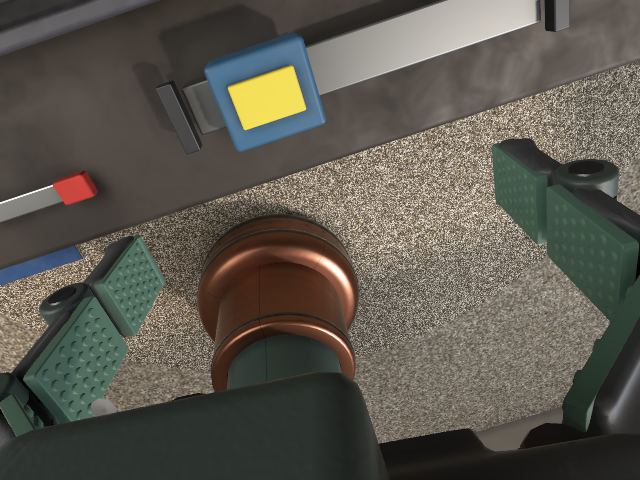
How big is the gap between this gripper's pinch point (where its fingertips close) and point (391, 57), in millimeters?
321

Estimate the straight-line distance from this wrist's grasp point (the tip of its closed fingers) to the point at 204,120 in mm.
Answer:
312

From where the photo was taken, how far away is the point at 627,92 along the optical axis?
1361mm

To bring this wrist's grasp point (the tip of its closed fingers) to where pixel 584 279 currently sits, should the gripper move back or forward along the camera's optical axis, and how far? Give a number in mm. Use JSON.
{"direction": "back", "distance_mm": 59}

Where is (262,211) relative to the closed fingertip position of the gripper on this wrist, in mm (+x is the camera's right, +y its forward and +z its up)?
(-184, 1236, 83)

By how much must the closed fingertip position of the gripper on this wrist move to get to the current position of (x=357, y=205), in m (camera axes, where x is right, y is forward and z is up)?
(0.125, 1.267, 0.105)

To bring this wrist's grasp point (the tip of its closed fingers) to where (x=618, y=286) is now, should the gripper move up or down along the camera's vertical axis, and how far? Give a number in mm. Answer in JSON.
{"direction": "down", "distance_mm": 19}

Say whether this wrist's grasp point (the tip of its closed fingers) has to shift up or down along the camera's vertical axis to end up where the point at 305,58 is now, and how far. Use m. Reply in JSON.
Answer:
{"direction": "up", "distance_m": 0.148}

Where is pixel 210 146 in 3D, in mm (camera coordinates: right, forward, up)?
(-122, 486, 104)

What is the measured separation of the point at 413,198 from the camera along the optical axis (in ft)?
4.763

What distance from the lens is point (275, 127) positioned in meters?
0.402

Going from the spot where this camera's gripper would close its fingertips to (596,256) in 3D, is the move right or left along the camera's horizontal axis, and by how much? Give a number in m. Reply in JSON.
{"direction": "right", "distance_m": 0.069}

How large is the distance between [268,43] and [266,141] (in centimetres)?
8.4

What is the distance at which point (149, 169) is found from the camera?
19.29 inches

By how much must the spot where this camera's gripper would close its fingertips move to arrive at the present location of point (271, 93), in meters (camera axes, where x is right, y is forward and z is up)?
(-0.041, 0.209, 0.120)

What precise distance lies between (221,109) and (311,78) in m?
0.085

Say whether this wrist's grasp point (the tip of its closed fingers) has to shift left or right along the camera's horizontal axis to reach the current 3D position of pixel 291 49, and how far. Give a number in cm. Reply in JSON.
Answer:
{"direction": "left", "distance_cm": 2.3}

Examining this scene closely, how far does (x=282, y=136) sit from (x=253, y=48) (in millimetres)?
79

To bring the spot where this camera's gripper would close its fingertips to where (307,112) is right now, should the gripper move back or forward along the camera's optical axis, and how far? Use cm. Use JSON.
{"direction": "forward", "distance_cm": 22.7}

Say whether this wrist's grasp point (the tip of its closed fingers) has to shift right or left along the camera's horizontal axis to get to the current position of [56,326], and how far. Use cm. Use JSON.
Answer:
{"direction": "left", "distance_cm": 7.6}
